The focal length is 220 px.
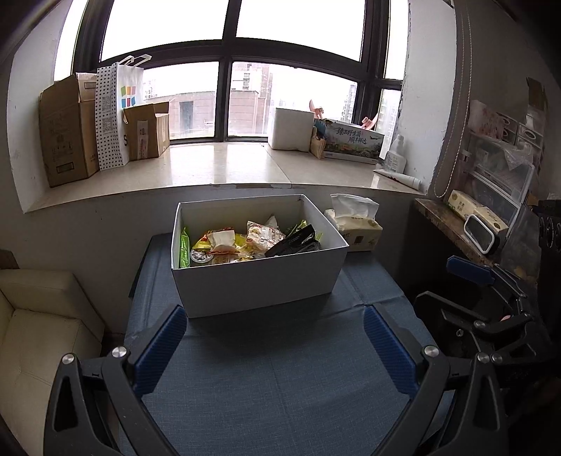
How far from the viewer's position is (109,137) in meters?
0.52

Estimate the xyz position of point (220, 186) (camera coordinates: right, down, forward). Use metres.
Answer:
(-0.136, -0.136, 0.498)

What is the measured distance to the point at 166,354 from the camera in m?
0.08

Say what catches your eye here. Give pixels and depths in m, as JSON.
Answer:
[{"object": "bench", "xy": [281, 386], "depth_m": 0.267}, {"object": "white snack box", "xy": [258, 281], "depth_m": 0.336}]

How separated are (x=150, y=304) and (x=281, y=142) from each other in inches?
29.84

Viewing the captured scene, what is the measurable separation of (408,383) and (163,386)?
0.32 meters

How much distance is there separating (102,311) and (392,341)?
3.258ft

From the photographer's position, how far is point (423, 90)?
0.54 metres

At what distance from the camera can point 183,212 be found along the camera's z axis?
43.4cm

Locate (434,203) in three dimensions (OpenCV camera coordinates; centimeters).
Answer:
(59.3, -14.7, 64.3)

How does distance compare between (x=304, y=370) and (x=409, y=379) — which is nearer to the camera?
(x=409, y=379)

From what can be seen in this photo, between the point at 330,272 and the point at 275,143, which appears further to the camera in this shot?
the point at 275,143

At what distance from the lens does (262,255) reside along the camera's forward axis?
39.5 centimetres

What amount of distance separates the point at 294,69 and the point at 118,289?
1210mm

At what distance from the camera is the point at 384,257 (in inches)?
31.97

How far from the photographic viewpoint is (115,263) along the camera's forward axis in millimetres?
536

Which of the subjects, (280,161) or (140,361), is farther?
(280,161)

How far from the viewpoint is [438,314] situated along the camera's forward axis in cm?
10.2
